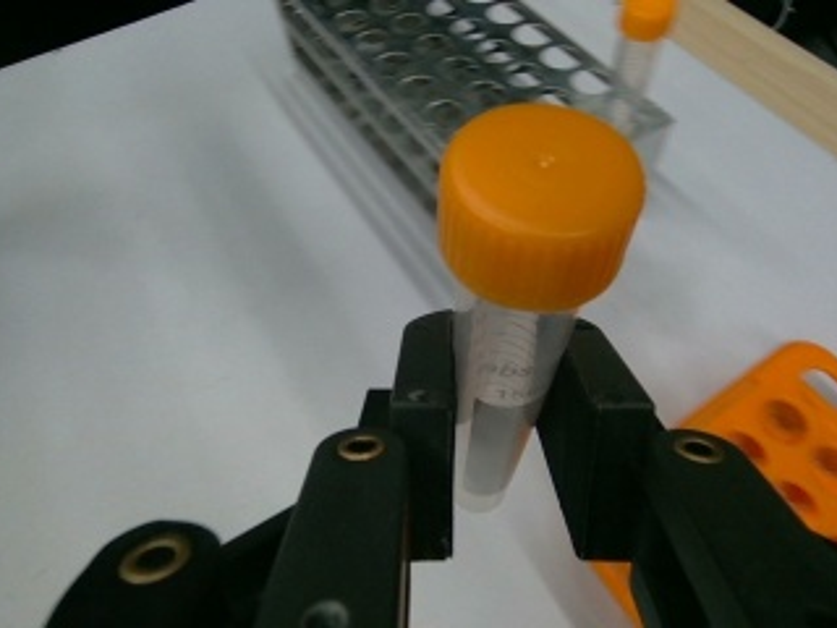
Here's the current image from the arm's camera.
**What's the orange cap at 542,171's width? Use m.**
0.019

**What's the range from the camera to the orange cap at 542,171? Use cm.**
5.4

